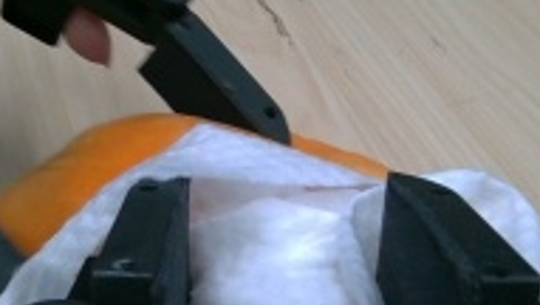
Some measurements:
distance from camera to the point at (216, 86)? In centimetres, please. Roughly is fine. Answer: 14
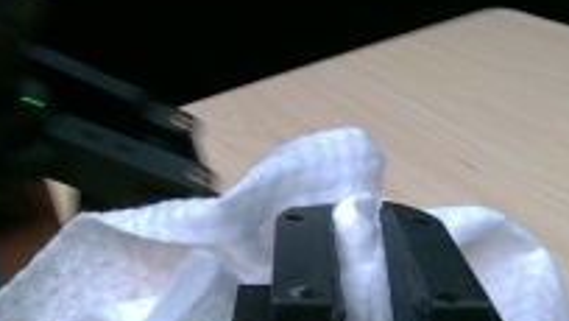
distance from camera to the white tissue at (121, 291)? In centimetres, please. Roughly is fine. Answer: 12
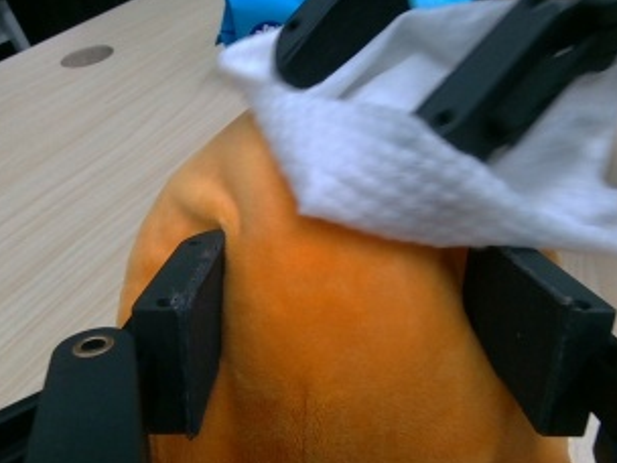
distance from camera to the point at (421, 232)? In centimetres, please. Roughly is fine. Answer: 9
